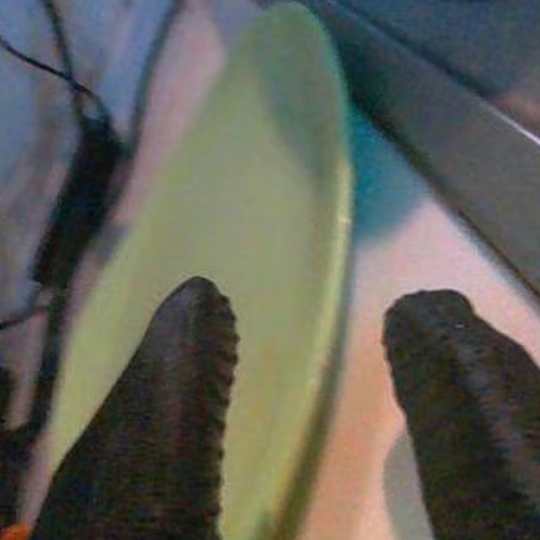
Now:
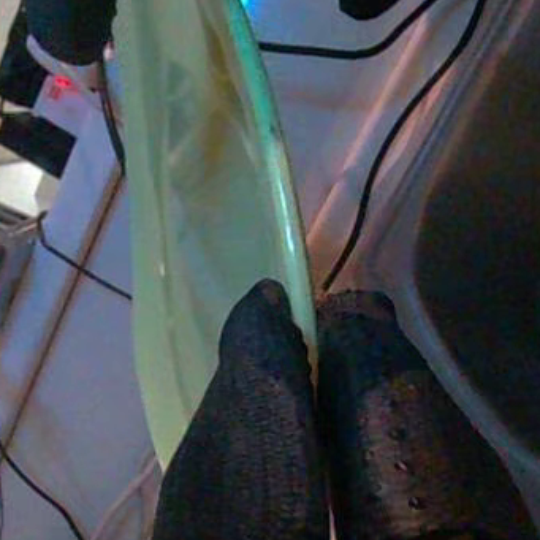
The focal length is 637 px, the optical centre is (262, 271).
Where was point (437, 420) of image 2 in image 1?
on the gripper
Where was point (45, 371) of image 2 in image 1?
out of view
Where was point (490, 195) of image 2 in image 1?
out of view
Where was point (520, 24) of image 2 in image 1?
out of view
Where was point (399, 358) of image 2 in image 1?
on the gripper
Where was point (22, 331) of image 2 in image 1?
out of view
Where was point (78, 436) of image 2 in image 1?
out of view
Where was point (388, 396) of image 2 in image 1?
on the gripper
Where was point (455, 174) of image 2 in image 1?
out of view
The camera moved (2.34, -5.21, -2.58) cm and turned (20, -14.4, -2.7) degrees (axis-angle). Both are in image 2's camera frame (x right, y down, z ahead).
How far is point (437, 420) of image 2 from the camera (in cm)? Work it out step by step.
Same point in image 1: it moves with the camera, so can't triangulate
Estimated depth ≈ 6.6 cm
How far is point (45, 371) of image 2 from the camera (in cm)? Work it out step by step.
Same point in image 1: out of view, so can't triangulate
Estimated depth ≈ 57.7 cm
